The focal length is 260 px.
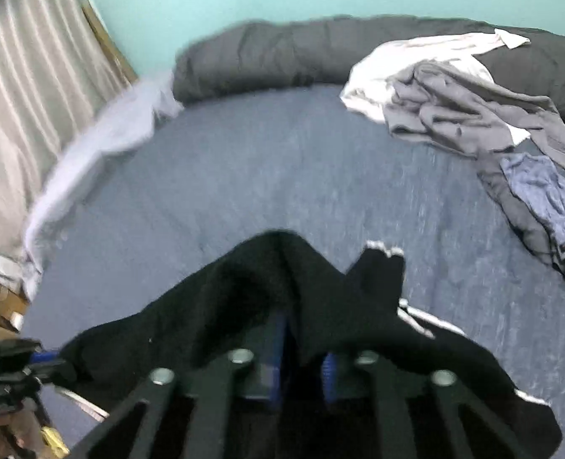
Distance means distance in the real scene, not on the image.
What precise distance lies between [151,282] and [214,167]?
0.992ft

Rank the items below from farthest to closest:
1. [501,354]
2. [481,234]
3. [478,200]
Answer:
[478,200], [481,234], [501,354]

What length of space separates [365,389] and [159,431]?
0.059 metres

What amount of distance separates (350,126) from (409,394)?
561mm

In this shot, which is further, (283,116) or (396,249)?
(283,116)

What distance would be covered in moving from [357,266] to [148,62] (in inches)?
69.53

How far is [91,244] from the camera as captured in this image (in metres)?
0.560

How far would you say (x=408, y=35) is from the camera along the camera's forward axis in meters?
0.489

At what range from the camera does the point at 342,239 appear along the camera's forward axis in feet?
1.161

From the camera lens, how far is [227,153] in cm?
60.4

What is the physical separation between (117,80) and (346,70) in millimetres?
1669

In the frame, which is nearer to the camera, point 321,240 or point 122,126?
point 321,240

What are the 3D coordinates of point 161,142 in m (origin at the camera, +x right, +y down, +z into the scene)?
(-0.437, -0.315, 0.820)

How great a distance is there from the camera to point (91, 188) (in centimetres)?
74.7

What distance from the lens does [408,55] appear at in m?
0.467

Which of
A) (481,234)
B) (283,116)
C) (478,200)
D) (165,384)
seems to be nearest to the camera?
(165,384)

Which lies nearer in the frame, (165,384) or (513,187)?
(165,384)

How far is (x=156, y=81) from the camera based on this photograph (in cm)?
104.6

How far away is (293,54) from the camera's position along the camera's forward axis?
2.127ft

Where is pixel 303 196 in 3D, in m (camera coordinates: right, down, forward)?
(0.035, -0.055, 0.429)

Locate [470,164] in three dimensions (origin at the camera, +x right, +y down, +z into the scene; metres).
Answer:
(0.340, -0.124, 0.369)

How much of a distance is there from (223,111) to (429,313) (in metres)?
0.841

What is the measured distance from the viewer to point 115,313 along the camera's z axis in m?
0.391
